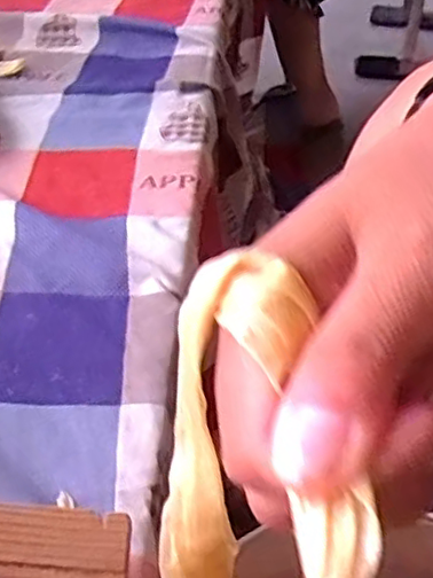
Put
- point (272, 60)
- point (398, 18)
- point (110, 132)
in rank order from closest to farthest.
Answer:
point (110, 132), point (272, 60), point (398, 18)

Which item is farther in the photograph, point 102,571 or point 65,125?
point 65,125

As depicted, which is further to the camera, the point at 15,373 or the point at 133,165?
the point at 133,165

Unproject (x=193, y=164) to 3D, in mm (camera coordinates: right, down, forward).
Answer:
(-17, -87, 498)

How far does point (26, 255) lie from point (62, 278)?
3.1cm

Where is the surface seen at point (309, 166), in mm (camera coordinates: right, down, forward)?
(153, -203, 1205)

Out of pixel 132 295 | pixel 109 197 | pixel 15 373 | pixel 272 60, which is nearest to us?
pixel 15 373

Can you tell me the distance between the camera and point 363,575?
0.137m

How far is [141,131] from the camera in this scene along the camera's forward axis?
533 millimetres

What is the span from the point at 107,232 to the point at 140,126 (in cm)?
12.9

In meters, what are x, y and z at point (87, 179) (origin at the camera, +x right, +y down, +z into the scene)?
(-0.089, -0.075, 0.483)

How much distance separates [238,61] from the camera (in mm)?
965

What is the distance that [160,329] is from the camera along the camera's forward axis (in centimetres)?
38.4

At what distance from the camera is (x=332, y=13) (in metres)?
1.456

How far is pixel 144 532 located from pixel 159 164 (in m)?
0.274

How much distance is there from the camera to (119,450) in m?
0.326

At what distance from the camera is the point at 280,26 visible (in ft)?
3.546

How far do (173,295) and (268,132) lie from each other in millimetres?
795

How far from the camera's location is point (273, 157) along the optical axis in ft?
3.791

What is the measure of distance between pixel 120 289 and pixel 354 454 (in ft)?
0.905

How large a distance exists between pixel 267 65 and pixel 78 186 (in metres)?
0.712

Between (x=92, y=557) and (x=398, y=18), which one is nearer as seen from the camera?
(x=92, y=557)

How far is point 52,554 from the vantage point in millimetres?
259
